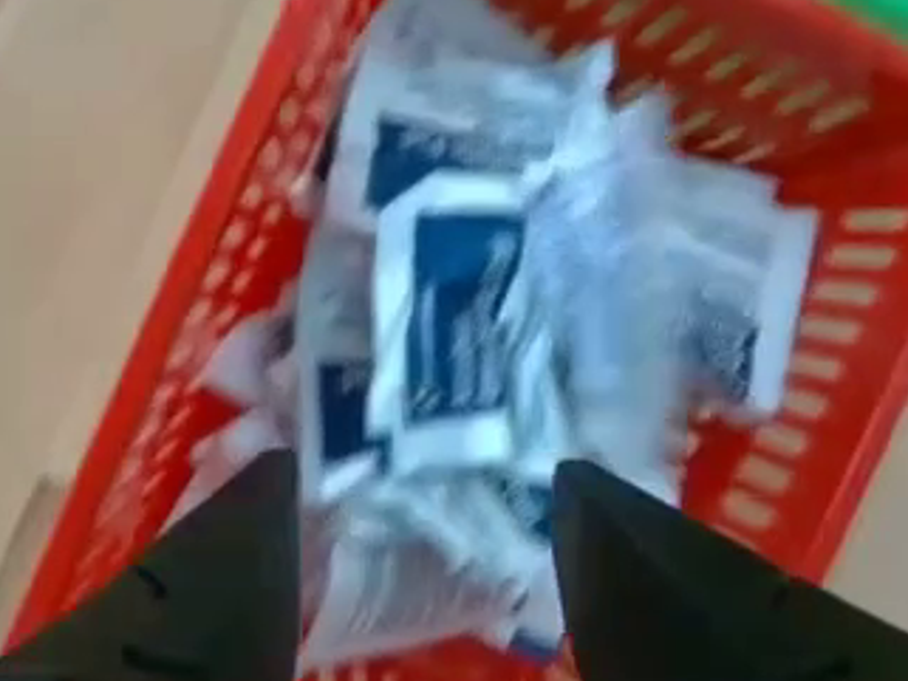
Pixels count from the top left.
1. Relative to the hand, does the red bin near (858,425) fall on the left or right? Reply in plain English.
The red bin near (858,425) is positioned to the gripper's right.
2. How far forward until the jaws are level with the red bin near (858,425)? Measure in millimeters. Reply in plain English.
Ignoring sideways offset, the red bin near (858,425) is ahead of the fingertips along the gripper's pointing direction by 39 millimeters.
